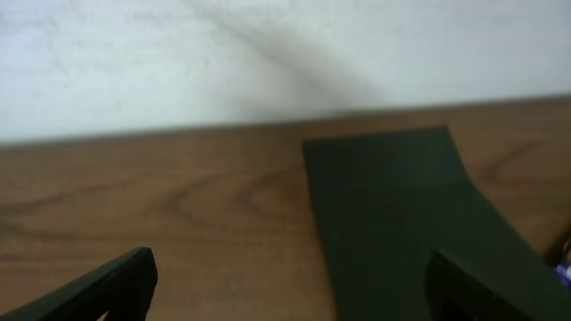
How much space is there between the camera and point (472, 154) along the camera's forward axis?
379 millimetres

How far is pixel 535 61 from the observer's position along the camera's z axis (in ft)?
1.22

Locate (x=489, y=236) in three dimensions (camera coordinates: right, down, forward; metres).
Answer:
(0.232, 0.088, 0.331)

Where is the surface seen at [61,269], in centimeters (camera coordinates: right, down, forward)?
(-24.9, 11.9, 31.4)

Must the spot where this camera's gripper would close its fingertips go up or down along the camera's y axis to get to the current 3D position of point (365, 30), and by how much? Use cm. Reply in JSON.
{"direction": "up", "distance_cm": 17.6}

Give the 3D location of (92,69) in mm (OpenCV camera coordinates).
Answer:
(-225, -104, 329)

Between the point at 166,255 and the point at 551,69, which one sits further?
the point at 551,69

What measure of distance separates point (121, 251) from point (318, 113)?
301 millimetres

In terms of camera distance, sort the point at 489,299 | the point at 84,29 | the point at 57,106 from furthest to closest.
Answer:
the point at 57,106 → the point at 84,29 → the point at 489,299

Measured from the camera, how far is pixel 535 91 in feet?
1.37

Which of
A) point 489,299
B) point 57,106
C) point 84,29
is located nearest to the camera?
point 489,299

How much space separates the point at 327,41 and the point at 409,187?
0.659 ft

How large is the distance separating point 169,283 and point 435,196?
323 mm

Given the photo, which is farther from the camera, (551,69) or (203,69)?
(551,69)

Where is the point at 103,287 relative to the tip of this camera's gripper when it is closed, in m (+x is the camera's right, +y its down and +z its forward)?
(-0.044, -0.003, -0.025)

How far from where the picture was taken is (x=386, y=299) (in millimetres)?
303

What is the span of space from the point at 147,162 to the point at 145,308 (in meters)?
0.32

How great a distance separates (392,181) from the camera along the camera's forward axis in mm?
361

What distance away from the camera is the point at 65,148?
1.247 ft

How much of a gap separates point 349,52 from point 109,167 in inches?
13.00

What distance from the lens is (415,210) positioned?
1.131ft

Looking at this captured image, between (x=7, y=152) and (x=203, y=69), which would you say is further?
(x=7, y=152)

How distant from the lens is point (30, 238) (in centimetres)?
32.8

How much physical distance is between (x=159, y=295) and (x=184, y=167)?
0.489ft

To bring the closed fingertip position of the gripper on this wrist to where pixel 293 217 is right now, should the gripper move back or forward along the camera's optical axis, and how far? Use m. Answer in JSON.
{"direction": "forward", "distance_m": 0.246}

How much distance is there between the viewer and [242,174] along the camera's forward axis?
1.197 ft

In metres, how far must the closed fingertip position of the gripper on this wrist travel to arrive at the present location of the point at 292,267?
0.24
